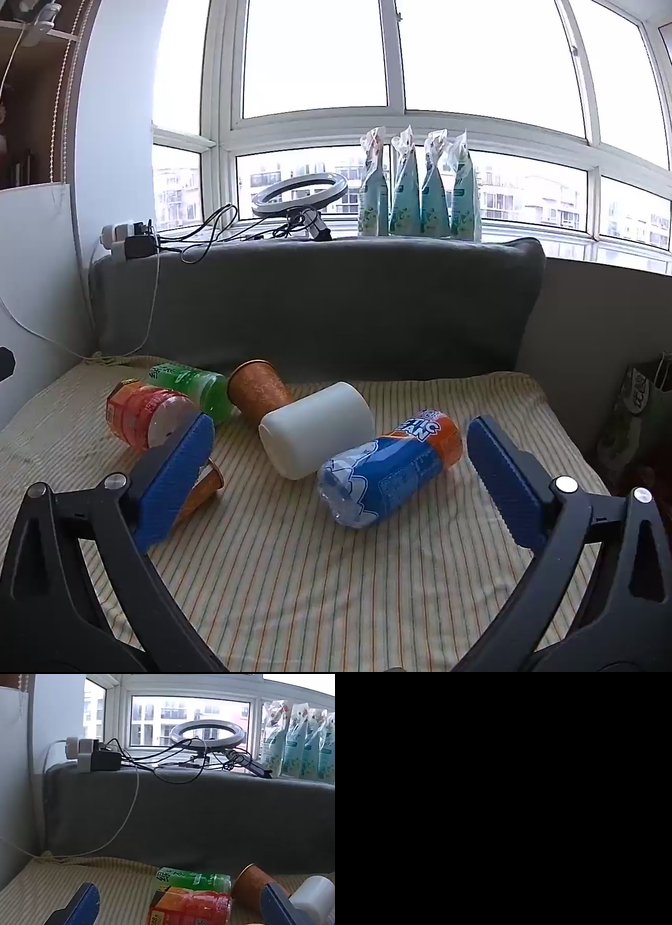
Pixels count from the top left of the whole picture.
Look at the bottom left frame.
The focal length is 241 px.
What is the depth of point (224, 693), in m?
1.073
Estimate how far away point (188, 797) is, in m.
0.473
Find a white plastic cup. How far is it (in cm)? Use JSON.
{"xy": [314, 897], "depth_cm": 29.0}
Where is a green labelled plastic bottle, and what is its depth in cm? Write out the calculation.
Pixel: (191, 879)
Opposite edges: (156, 877), (230, 882)
Apparent size = sqrt((230 - 156)**2 + (882 - 877)**2) = 74 px
Real size ~ 11.4 cm
Distance = focal length * real size / apparent size = 241 * 11.4 / 74 = 37.1 cm
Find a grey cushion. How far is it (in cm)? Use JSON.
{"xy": [215, 819], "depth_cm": 48.6}
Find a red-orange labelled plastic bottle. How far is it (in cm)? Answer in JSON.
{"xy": [189, 920], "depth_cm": 25.8}
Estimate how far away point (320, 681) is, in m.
1.038
